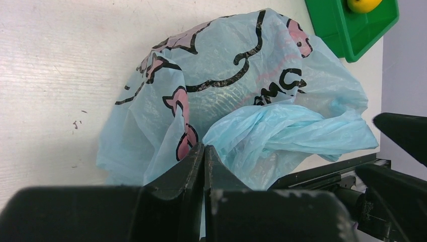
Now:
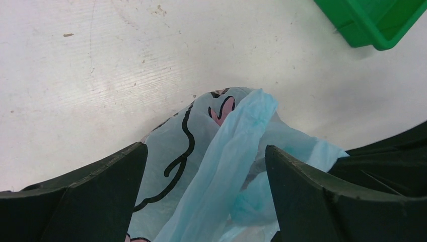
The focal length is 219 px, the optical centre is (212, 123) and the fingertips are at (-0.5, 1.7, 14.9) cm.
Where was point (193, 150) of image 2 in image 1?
[259, 51]
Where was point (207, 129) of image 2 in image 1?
[279, 33]
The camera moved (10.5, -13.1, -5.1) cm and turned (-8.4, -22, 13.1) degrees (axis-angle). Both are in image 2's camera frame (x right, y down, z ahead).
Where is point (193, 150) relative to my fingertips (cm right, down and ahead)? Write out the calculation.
Match in image 1: (259, 51)
Lens distortion: small
Without the rotation = (259, 51) rotated by (8.4, 22, -13.1) degrees = (339, -25)
Shift in y = -25 - 150 = -175 px
Pixels from centre = -25 - 123 = -148 px
Depth = (focal length · move down - pixels from centre · move ahead) / shift = (219 · (-13.1) - (-148) · (-5.1)) / (-175) = (-2868.9 - 754.8) / (-175) = -3623.7 / (-175) = 20.7 cm
Right of the camera = (x - centre x) · depth / focal length = (193 - 212) · 20.7 / 219 = -1.8 cm
Down from the camera = (y - centre y) · depth / focal length = (150 - 123) · 20.7 / 219 = 2.6 cm
Offset = (right, down, depth) - fingertips = (-1.8, 2.6, 20.7) - (-0.5, 1.7, 14.9) = (-1.3, 0.9, 5.8) cm
Is that point where the fingertips would close? no
